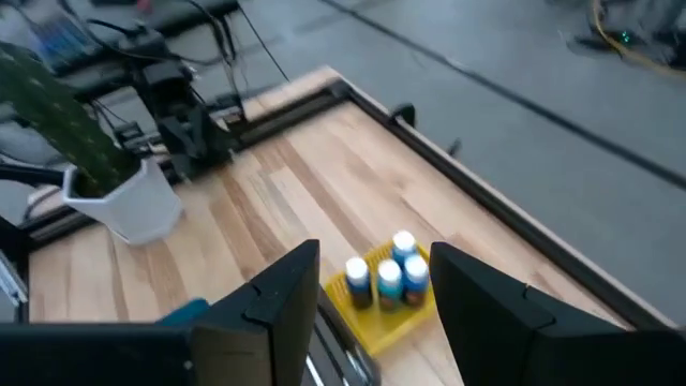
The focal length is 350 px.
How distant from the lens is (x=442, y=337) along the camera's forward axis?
0.469 metres

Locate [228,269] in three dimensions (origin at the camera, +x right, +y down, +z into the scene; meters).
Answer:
(-0.189, 0.124, 0.577)

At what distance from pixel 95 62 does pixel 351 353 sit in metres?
1.085

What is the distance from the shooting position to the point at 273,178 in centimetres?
70.8

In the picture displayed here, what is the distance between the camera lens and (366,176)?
0.683 meters

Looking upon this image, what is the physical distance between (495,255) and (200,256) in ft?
1.600

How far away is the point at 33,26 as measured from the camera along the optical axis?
1148 mm

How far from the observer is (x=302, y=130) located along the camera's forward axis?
2.630ft

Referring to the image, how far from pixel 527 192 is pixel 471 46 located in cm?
150.5

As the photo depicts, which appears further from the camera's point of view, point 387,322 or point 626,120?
point 626,120

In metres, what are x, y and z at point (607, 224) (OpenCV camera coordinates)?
(1.173, 0.131, 1.532)

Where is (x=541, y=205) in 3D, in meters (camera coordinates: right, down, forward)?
(0.942, 0.048, 1.639)

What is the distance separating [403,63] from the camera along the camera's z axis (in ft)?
8.648

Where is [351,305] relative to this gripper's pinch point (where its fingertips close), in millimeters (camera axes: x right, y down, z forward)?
(1, 140, 393)

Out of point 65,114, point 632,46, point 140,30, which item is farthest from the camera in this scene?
point 632,46

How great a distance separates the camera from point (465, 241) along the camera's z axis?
563 mm

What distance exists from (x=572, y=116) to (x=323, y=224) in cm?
204.5

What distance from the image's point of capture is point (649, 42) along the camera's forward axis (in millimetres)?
2401

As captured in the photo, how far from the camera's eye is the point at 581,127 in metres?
1.959

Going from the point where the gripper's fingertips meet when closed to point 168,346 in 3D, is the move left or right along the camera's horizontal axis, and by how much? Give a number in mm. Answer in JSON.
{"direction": "left", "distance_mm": 28}

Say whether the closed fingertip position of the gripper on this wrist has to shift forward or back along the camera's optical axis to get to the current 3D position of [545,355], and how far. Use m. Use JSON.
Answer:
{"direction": "back", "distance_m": 0.055}

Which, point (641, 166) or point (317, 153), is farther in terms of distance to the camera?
point (641, 166)

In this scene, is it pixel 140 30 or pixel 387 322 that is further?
pixel 140 30

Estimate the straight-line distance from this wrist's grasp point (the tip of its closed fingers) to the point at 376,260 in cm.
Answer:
40.8

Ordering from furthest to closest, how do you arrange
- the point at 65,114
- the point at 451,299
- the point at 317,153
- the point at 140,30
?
1. the point at 317,153
2. the point at 140,30
3. the point at 65,114
4. the point at 451,299

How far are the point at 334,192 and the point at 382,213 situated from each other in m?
0.104

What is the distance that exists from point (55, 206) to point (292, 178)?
0.487 metres
